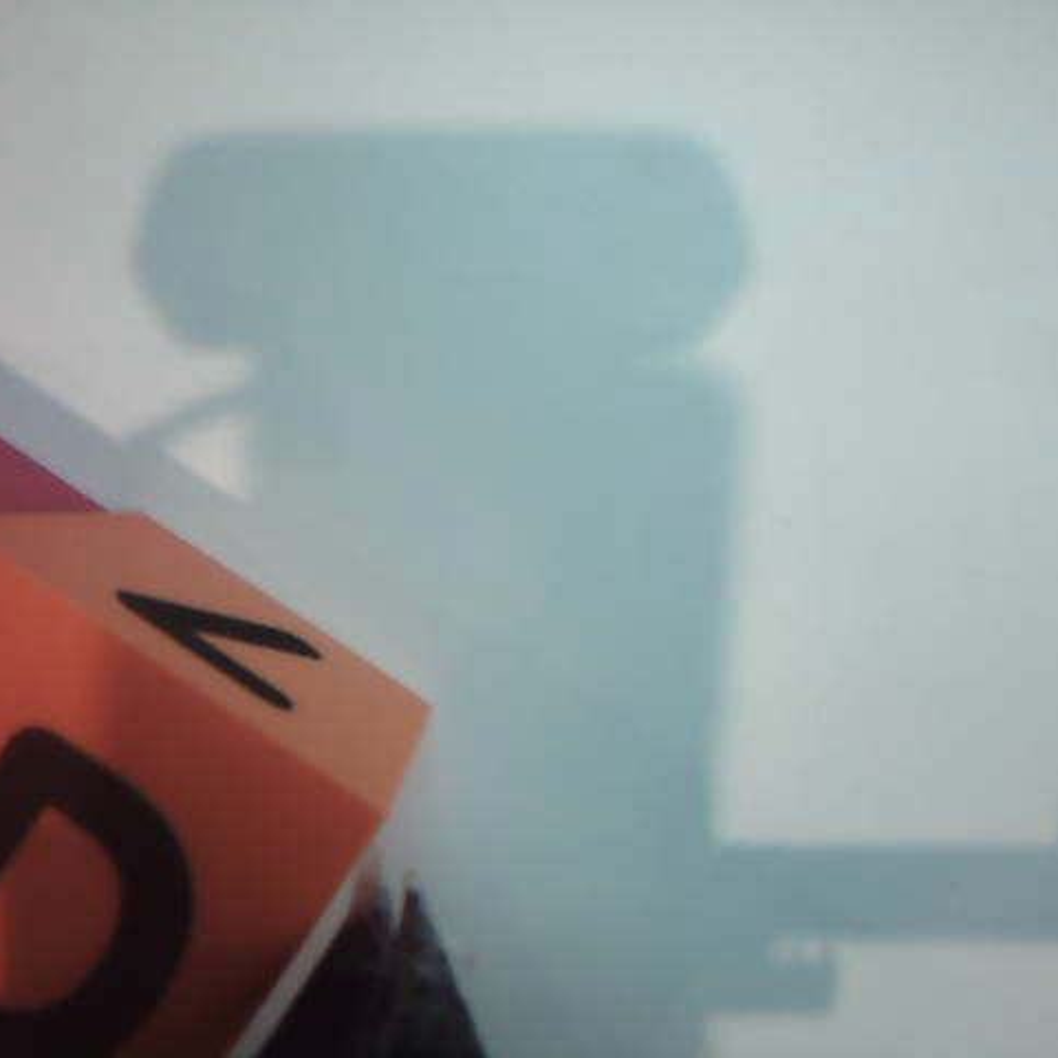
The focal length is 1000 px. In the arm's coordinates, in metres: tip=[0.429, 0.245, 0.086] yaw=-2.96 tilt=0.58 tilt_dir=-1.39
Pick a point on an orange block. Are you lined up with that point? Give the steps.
Orange block: at (89, 776)
Going straight down, the gripper lands at: (430, 789)
Error right in the image ≈ -0.028 m
Error up in the image ≈ 0.013 m
Image right, in the arm's axes = (cos(yaw), sin(yaw)) = (cos(-2.96), sin(-2.96)) = (-0.984, -0.181)
Image up, in the arm's axes = (-sin(yaw), cos(yaw)) = (0.181, -0.984)
Move = error right · image right + error up · image up = -0.028 · (-0.984, -0.181) + 0.013 · (0.181, -0.984) = (0.030, -0.008) m
New position = tip + move = (0.429, 0.245) + (0.030, -0.008) = (0.459, 0.237) m
Distance to move = √(0.030² + (-0.008)²) = 0.031 m
Lined up (within 0.02 m)? 0.031 ≥ 0.02, so no
